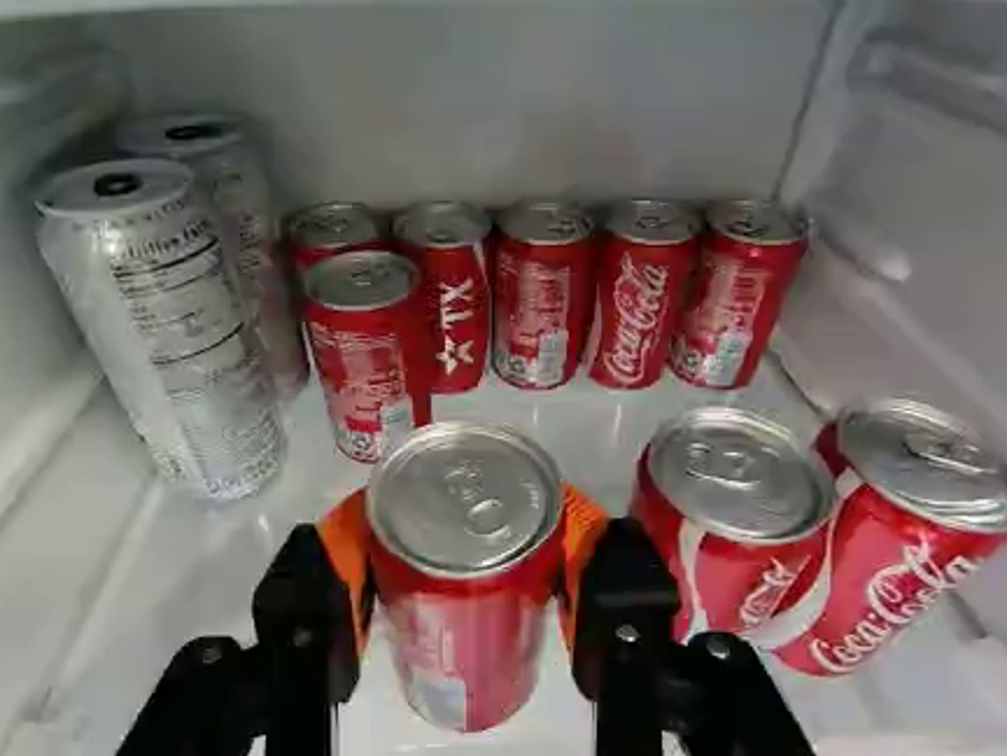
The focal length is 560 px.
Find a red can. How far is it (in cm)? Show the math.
Position in the image: (469, 495)
Endpoints: (374, 577), (558, 577)
Size in pixels = 558 - 374 = 184 px
True size: about 4.5 cm
Distance from the camera = focal length * true size / size in pixels = 560 * 4.5 / 184 = 13.7 cm
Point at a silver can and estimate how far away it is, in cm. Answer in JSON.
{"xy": [131, 243], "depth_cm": 20.1}
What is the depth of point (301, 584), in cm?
12.5
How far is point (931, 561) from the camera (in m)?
0.162
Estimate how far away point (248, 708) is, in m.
0.116
